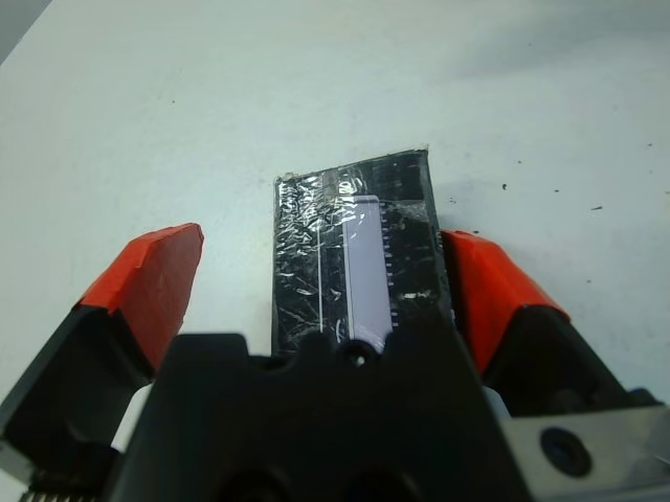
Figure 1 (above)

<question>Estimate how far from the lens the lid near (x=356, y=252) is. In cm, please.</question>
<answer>10.6 cm</answer>
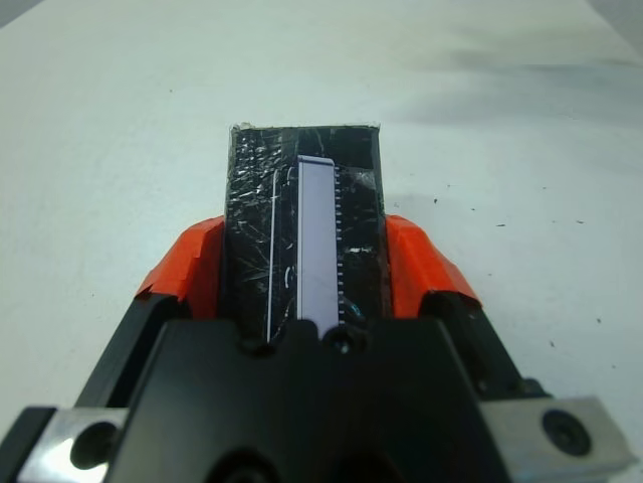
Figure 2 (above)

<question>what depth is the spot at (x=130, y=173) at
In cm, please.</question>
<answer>18.0 cm</answer>
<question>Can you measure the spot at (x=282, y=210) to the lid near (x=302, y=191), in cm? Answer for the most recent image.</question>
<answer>1.1 cm</answer>
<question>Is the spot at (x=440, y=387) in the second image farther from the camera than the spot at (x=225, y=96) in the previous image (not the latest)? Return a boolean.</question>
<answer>false</answer>
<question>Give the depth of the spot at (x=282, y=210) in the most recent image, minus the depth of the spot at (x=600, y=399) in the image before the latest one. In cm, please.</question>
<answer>5.0 cm</answer>
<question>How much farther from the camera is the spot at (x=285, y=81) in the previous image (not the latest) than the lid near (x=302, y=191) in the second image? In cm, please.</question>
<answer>7.2 cm</answer>
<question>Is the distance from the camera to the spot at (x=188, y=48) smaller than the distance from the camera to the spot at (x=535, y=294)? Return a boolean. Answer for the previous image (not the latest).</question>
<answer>false</answer>
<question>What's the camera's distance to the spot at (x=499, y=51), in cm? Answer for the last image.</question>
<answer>22.5 cm</answer>
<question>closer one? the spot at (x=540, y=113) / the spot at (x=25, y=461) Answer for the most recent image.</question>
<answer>the spot at (x=25, y=461)</answer>
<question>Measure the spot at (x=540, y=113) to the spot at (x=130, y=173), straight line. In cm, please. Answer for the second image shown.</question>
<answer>25.4 cm</answer>
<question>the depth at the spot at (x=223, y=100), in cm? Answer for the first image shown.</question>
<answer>19.6 cm</answer>
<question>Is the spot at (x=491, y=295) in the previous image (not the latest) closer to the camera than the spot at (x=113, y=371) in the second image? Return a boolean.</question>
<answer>false</answer>
